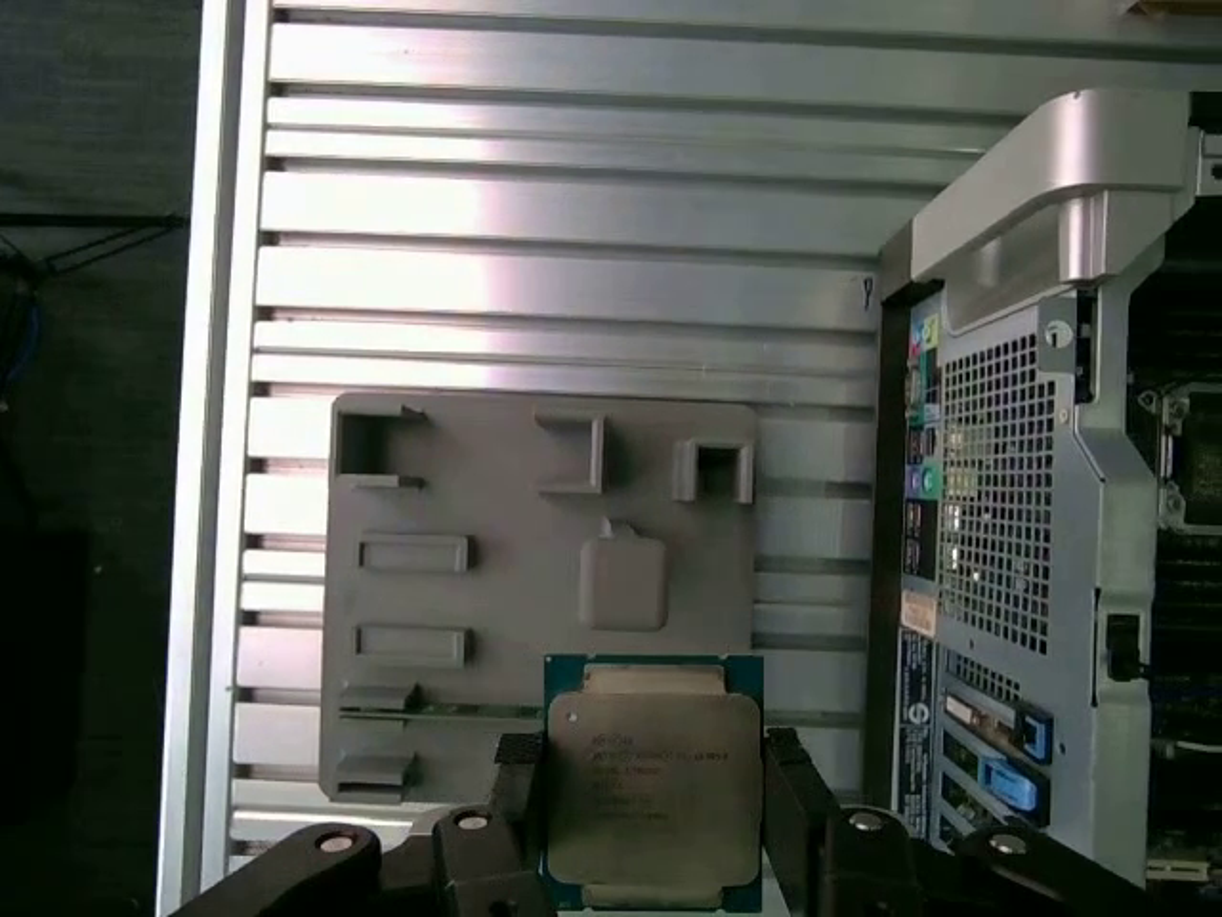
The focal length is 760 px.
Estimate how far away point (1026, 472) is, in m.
0.266
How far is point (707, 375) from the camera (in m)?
0.395
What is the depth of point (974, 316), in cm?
31.0
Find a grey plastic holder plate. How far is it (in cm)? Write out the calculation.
Position in the image: (506, 530)
Edges: (327, 594), (750, 606)
Size in pixels = √((750 - 327)² + (606 - 594)²) = 423 px
True size ≈ 21.6 cm
Depth = focal length × true size / size in pixels = 760 × 21.6 / 423 = 38.8 cm
